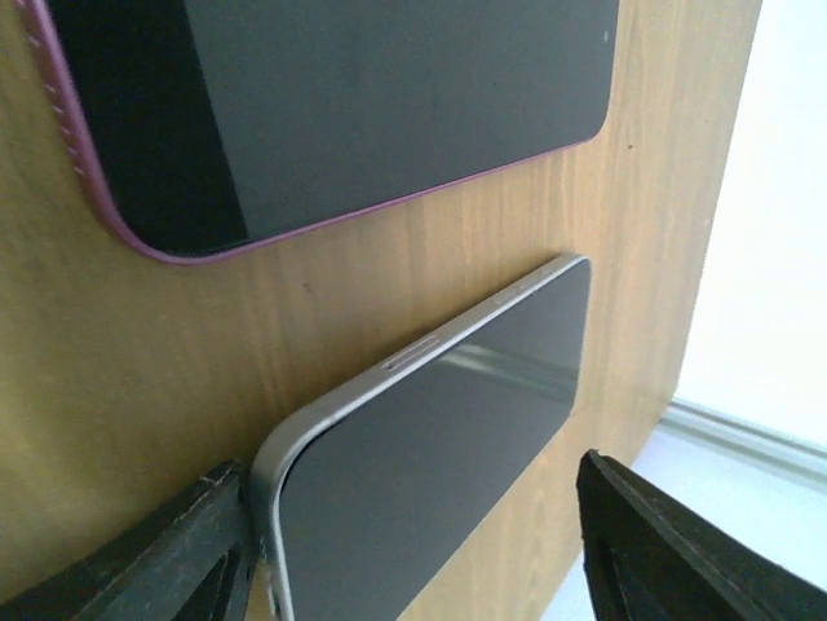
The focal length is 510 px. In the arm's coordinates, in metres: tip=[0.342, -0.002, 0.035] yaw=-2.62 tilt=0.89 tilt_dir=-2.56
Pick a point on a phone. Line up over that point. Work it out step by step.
Phone: pixel (228, 126)
Spot straight below the gripper: (364, 455)
Offset right in the image: about -0.018 m
Offset up in the image: about 0.065 m
Image right, in the arm's axes = (cos(yaw), sin(yaw)) = (cos(-2.62), sin(-2.62)) = (-0.867, -0.498)
Image up, in the arm's axes = (-sin(yaw), cos(yaw)) = (0.498, -0.867)
Move = offset right * image right + offset up * image up = -0.018 * (-0.867, -0.498) + 0.065 * (0.498, -0.867) = (0.048, -0.047) m
New position = tip + move = (0.342, -0.002) + (0.048, -0.047) = (0.390, -0.049) m
Length of the move = sqrt(0.048^2 + (-0.047)^2) = 0.067 m
Lined up before moving (within 0.02 m)? 0.067 >= 0.02, so no
